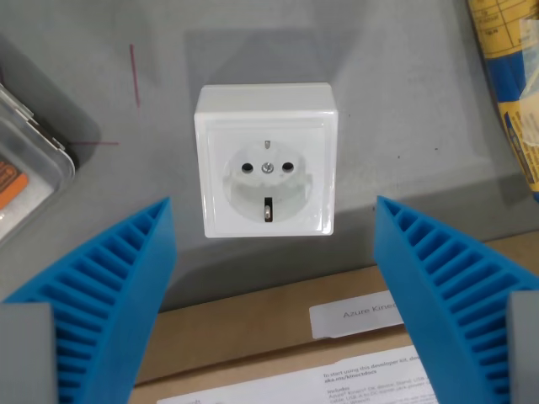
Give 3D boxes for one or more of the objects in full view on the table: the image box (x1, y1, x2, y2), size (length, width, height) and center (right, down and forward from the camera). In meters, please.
white power socket: [195, 83, 338, 237]; [0.061, 0.059, 0.050]; [-0.001, -0.022, 0.245] m

